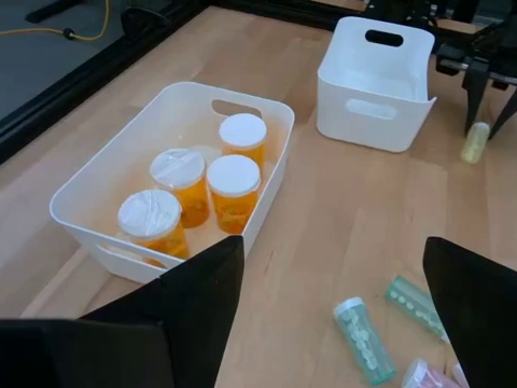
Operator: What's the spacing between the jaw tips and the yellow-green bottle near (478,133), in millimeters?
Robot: 418 mm
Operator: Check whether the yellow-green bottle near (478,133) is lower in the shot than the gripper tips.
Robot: no
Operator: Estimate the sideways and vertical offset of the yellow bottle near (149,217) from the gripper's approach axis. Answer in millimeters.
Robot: left 127 mm / down 49 mm
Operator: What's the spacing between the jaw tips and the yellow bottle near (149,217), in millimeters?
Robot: 201 mm
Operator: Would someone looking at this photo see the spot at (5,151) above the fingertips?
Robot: yes
